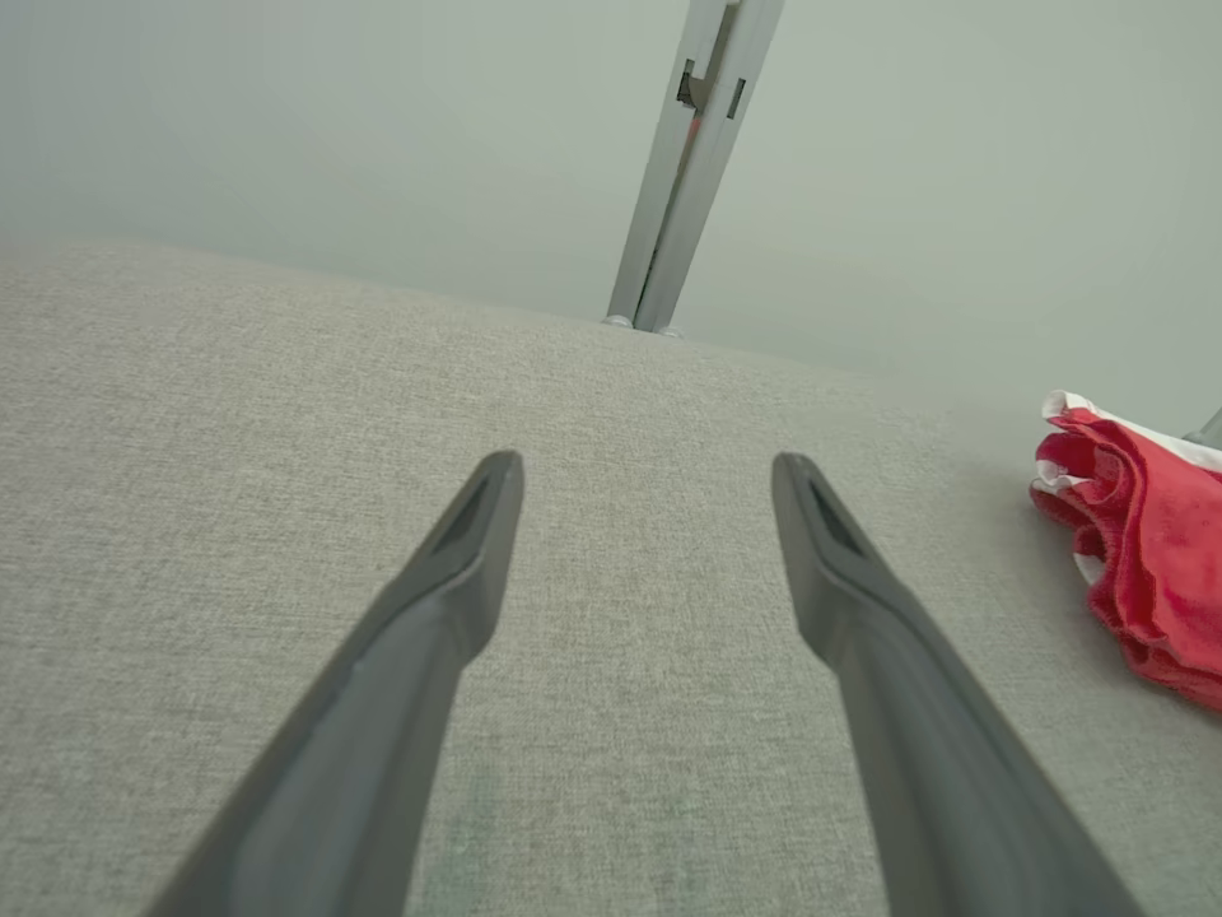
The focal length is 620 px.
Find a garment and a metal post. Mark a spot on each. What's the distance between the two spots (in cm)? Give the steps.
Garment: pixel (1202, 580), depth ≈ 23.8 cm
Metal post: pixel (685, 164), depth ≈ 61.8 cm
Offset across the image ≈ 37.3 cm
Depth offset = 61.8 − 23.8 = 38.0 cm
Straight-line distance = √(offset across the image² + depth offset²) = √(37.3² + 38.0²) = 53.2 cm
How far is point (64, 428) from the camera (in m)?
0.199
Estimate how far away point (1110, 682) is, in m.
0.237
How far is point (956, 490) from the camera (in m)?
0.322
